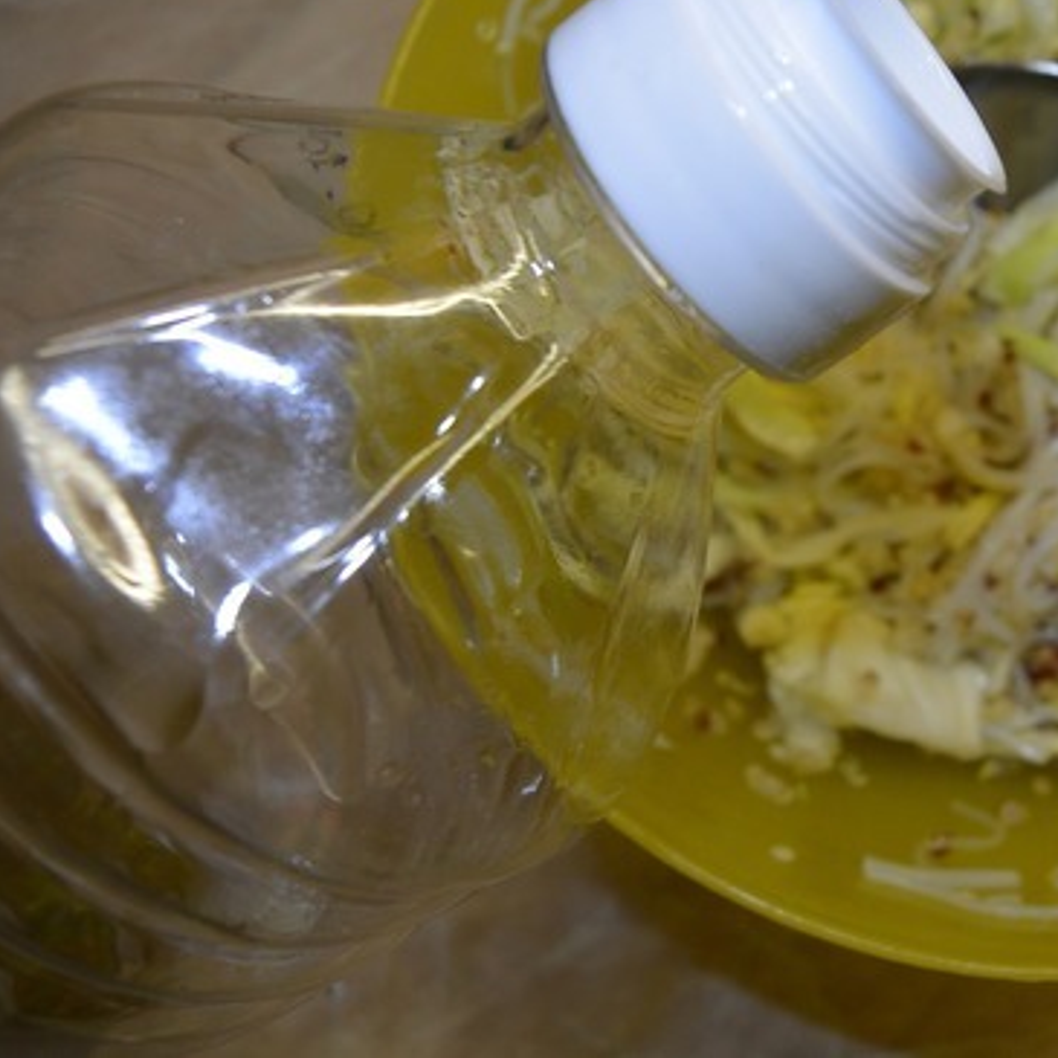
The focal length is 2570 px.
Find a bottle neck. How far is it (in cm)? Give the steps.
Location: (586, 282)
Edges: (473, 160), (702, 418)
Apparent size = √((702 - 473)² + (418 - 160)²) = 345 px
Actual size ≈ 2.9 cm
Distance from the camera = focal length · actual size / apparent size = 2570 · 2.9 / 345 = 21.6 cm
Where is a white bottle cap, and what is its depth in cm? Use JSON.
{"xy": [775, 137], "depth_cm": 18.7}
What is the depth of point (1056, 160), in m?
0.286
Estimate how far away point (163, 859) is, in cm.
23.0
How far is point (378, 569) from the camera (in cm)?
22.3
